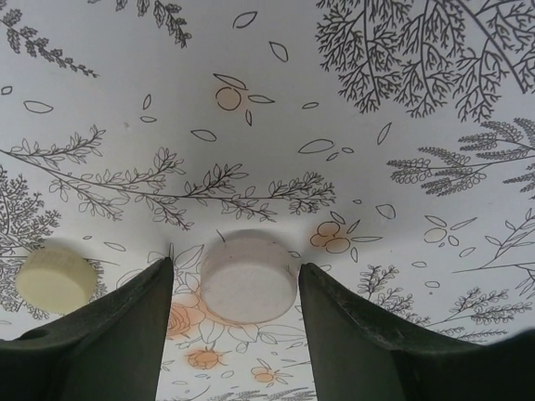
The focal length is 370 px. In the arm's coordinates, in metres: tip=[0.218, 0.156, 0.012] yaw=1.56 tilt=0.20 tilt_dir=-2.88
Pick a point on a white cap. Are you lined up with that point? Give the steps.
White cap: at (249, 276)
Going straight down, the gripper lands at: (235, 268)
Gap right in the picture ≈ 0.006 m
Gap up in the picture ≈ 0.005 m (measured in the arm's xy plane; from this camera angle, the point appears below the landing spot)
Picture right, in the arm's axes = (cos(yaw), sin(yaw)) = (cos(1.56), sin(1.56)) = (0.011, 1.000)
Picture up, in the arm's axes = (-sin(yaw), cos(yaw)) = (-1.000, 0.011)
Move = gap right · picture right + gap up · picture up = 0.006 · (0.011, 1.000) + 0.005 · (-1.000, 0.011) = (-0.005, 0.006) m
Goal = tip + move = (0.218, 0.156) + (-0.005, 0.006) = (0.213, 0.162) m
Distance to move = √((-0.005)² + 0.006²) = 0.008 m
Lined up (within 0.02 m)? 0.008 < 0.02, so yes
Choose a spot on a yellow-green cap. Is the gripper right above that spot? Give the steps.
Yellow-green cap: at (54, 278)
Going straight down, the gripper lands at: (235, 268)
Gap right in the picture ≈ -0.072 m
Gap up in the picture ≈ -0.002 m
Picture right, in the arm's axes = (cos(yaw), sin(yaw)) = (cos(1.56), sin(1.56)) = (0.011, 1.000)
Picture up, in the arm's axes = (-sin(yaw), cos(yaw)) = (-1.000, 0.011)
Move = gap right · picture right + gap up · picture up = -0.072 · (0.011, 1.000) + (-0.002) · (-1.000, 0.011) = (0.001, -0.072) m
Goal = tip + move = (0.218, 0.156) + (0.001, -0.072) = (0.219, 0.084) m
Distance to move = √(0.001² + (-0.072)²) = 0.072 m
Lined up (within 0.02 m)? 0.072 ≥ 0.02, so no
